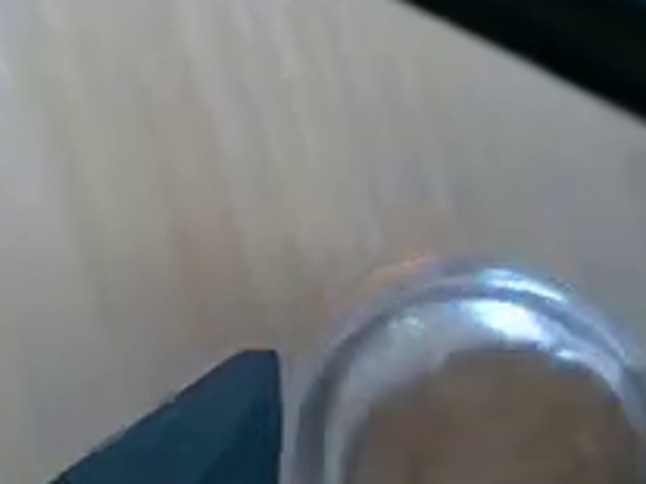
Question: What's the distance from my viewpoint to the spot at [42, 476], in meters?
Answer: The spot at [42, 476] sits about 0.152 m away.

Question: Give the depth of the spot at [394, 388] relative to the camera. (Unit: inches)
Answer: About 4.1 in.

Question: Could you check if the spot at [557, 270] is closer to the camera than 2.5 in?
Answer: no

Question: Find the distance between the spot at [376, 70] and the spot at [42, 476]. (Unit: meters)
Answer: Straight line: 0.078 m.

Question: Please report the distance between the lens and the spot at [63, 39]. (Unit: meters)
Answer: 0.149 m or so.

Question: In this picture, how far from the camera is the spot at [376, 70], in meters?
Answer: Looks like 0.154 m.

